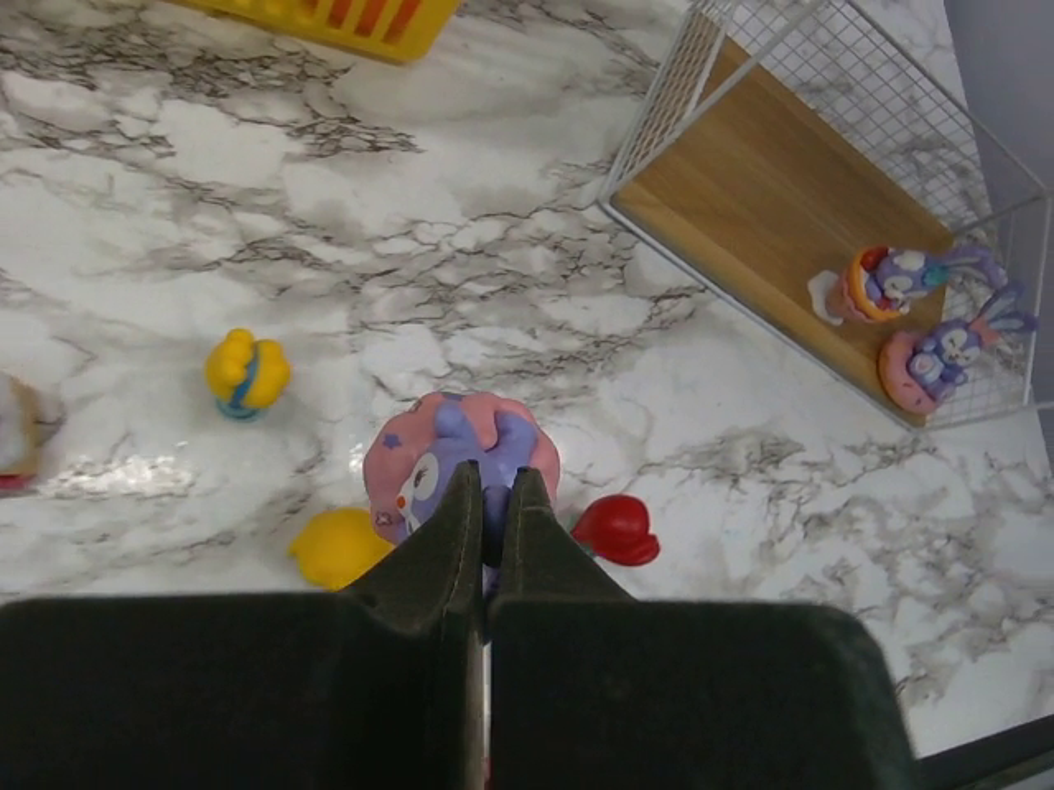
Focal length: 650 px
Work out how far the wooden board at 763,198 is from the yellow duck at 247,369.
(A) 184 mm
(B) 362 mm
B
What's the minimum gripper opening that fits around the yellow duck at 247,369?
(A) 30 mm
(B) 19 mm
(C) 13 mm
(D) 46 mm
A
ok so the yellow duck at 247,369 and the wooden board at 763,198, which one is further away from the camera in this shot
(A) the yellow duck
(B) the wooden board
B
